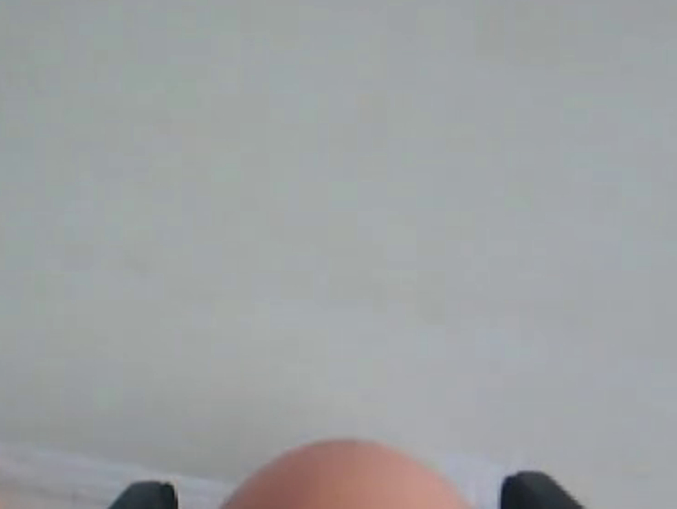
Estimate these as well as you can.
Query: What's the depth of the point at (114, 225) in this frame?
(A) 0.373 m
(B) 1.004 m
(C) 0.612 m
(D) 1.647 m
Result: A
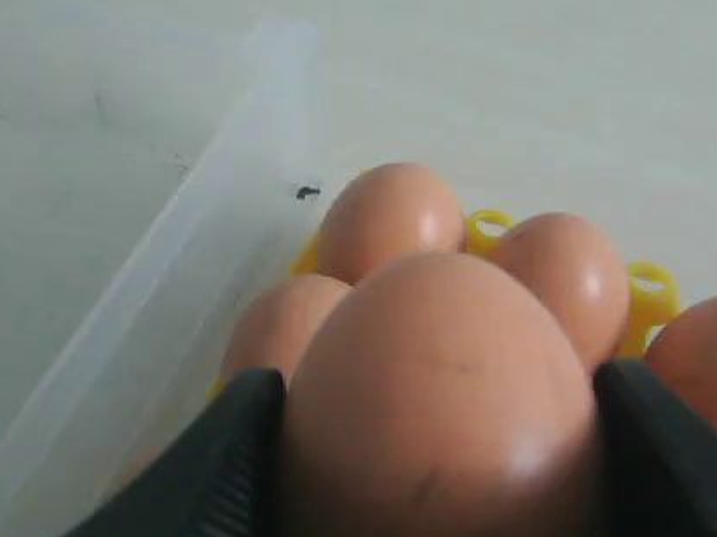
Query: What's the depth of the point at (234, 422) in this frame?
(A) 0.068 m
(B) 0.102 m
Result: B
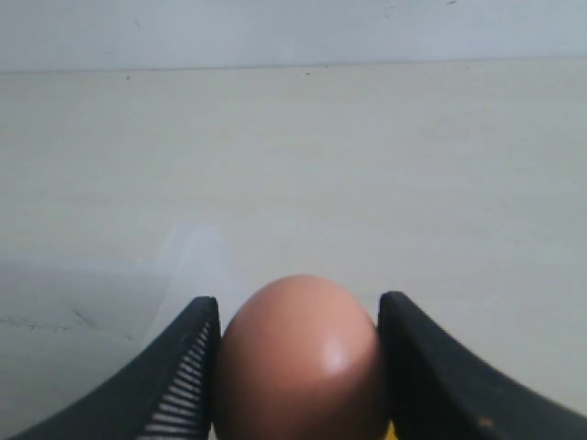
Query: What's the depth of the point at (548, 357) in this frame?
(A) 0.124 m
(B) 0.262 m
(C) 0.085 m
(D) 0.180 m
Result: D
